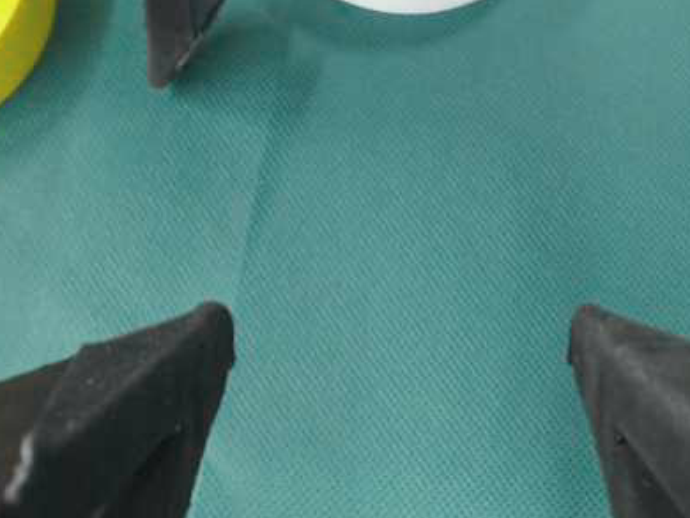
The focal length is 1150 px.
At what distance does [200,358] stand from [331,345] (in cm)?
11.6

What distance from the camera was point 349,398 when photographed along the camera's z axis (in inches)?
9.84

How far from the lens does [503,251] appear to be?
259 millimetres

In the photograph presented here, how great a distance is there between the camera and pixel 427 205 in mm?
264

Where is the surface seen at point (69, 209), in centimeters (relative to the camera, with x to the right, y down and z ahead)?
(-6.3, -1.1, 27.0)

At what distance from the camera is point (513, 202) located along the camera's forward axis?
262 mm

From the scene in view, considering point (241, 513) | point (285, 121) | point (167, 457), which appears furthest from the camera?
point (285, 121)

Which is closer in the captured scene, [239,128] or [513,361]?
[513,361]

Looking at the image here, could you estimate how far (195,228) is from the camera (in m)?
0.266

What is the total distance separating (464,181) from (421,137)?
15 mm

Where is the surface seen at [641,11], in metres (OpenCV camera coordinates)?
(0.072, -0.060, 0.276)

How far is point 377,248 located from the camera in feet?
0.857

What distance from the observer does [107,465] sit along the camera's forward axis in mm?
109

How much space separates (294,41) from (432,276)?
6.9 cm

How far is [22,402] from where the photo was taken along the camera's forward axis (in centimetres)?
10.9

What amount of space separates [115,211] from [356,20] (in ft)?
0.242

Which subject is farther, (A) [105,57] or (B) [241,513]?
(A) [105,57]

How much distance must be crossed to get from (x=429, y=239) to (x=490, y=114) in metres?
0.035

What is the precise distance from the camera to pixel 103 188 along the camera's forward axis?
27.1cm

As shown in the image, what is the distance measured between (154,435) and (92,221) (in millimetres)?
152

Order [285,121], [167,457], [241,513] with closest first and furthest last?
[167,457] → [241,513] → [285,121]

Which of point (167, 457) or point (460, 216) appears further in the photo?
point (460, 216)

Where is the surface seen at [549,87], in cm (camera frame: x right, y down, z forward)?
(4.8, -4.1, 27.1)
